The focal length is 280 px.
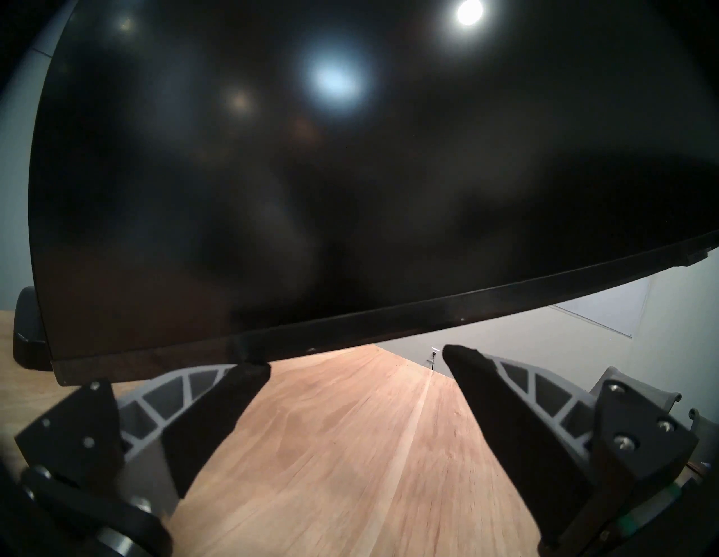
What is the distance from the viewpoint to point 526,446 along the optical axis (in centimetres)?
6.3

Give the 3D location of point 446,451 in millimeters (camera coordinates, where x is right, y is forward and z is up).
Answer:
(91, 260, -179)

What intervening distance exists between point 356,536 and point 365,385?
0.231m

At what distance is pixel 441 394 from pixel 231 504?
38.7 centimetres

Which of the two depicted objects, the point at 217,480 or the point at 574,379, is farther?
the point at 574,379

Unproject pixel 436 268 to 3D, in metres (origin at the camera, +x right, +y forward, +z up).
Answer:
(0.031, 0.105, 0.003)

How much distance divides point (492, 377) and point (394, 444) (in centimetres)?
20.6

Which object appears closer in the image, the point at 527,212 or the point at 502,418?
the point at 502,418

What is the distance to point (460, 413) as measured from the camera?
38.2 centimetres

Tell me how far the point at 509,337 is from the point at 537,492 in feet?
8.097

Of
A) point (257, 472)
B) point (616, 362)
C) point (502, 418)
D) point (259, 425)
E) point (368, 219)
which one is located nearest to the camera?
point (502, 418)

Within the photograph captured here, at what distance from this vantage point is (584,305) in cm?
198.4

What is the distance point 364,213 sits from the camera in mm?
101

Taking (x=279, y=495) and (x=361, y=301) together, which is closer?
(x=361, y=301)

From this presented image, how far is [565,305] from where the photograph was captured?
6.711 feet

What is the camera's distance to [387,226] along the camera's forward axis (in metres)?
0.102

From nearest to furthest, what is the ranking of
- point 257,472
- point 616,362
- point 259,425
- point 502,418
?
point 502,418 → point 257,472 → point 259,425 → point 616,362

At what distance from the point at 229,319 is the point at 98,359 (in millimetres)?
68

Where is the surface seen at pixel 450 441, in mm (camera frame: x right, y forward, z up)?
(104, 287, -184)

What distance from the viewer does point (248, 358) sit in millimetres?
101

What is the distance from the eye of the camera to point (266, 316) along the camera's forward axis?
4.10 inches

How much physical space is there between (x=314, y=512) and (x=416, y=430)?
6.94 inches

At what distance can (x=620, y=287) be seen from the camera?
1877 mm
